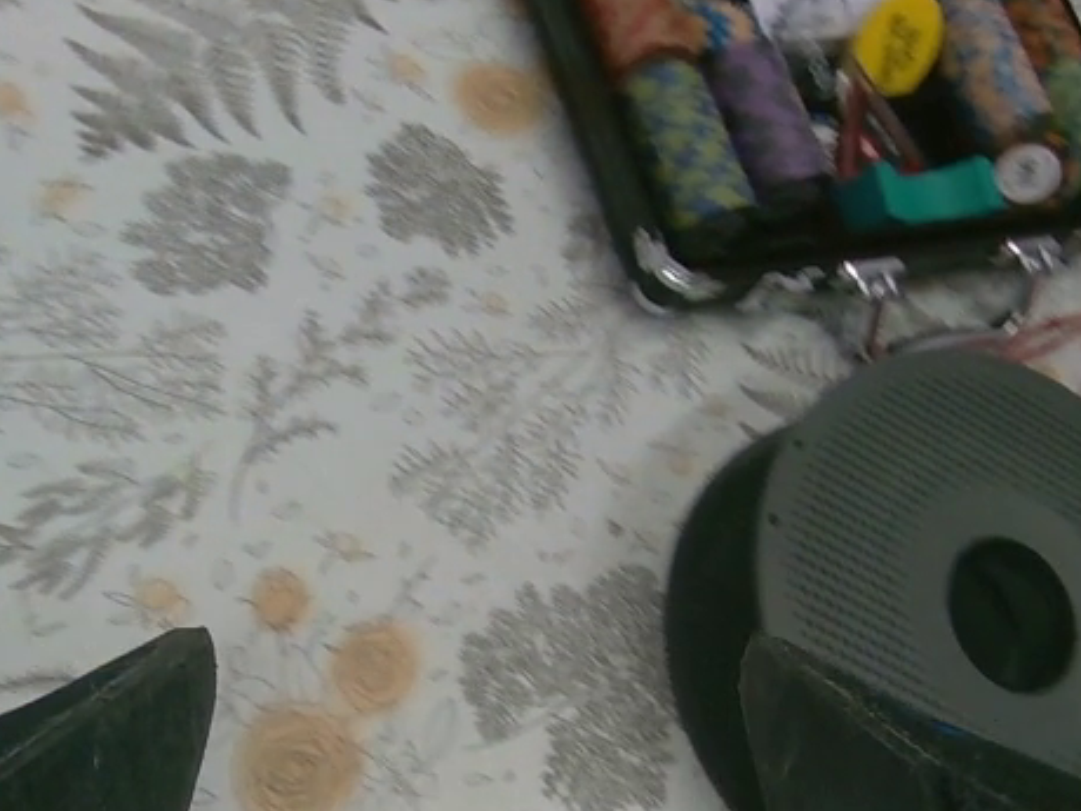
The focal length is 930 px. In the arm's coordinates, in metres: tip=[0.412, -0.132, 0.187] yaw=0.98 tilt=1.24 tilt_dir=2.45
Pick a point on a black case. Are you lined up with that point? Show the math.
Black case: at (868, 264)
Where the gripper would land if lowered straight down: (344, 765)
Error right in the picture ≈ 0.201 m
Error up in the picture ≈ 0.205 m
Picture right, in the arm's axes = (cos(yaw), sin(yaw)) = (cos(0.98), sin(0.98)) = (0.557, 0.830)
Picture up, in the arm's axes = (-sin(yaw), cos(yaw)) = (-0.830, 0.557)
Move = error right · picture right + error up · picture up = 0.201 · (0.557, 0.830) + 0.205 · (-0.830, 0.557) = (-0.058, 0.281) m
New position = tip + move = (0.412, -0.132) + (-0.058, 0.281) = (0.354, 0.149) m
Distance to move = √((-0.058)² + 0.281²) = 0.287 m
Lined up (within 0.02 m)? 0.287 ≥ 0.02, so no
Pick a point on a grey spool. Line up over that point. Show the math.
Grey spool: at (945, 461)
Where the gripper would land if lowered straight down: (344, 765)
Error right in the picture ≈ 0.194 m
Error up in the picture ≈ 0.101 m
Picture right, in the arm's axes = (cos(yaw), sin(yaw)) = (cos(0.98), sin(0.98)) = (0.557, 0.830)
Picture up, in the arm's axes = (-sin(yaw), cos(yaw)) = (-0.830, 0.557)
Move = error right · picture right + error up · picture up = 0.194 · (0.557, 0.830) + 0.101 · (-0.830, 0.557) = (0.024, 0.217) m
New position = tip + move = (0.412, -0.132) + (0.024, 0.217) = (0.436, 0.085) m
Distance to move = √(0.024² + 0.217²) = 0.218 m
Lined up to begin with (within 0.02 m)? 0.218 ≥ 0.02, so no
